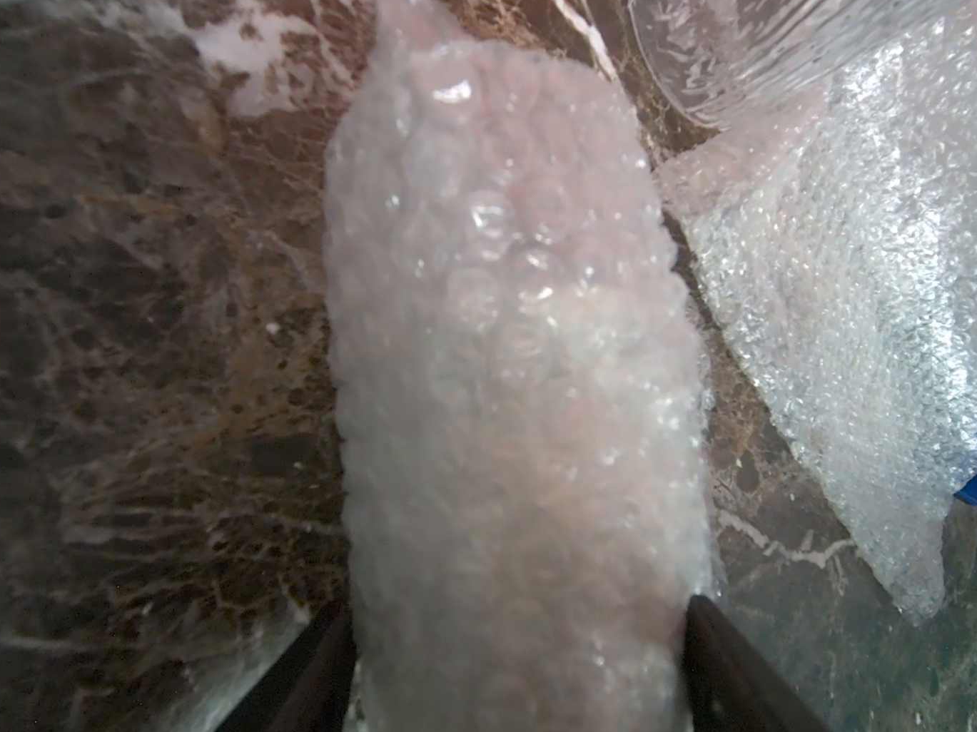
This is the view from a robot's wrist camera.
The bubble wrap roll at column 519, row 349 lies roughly 55 mm from the fingertips.
